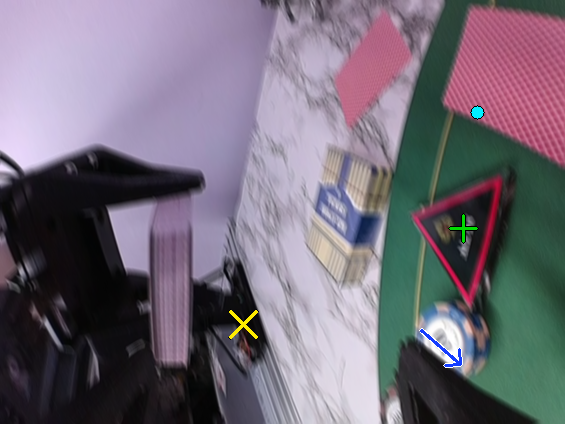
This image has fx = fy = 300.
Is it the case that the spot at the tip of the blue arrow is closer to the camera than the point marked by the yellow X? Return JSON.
{"result": true}
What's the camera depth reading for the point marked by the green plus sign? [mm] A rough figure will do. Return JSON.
{"result_mm": 125}
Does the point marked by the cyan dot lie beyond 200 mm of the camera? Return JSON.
{"result": false}
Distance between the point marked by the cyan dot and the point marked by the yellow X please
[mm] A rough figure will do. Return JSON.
{"result_mm": 455}
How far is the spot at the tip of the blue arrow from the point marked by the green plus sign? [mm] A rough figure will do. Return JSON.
{"result_mm": 65}
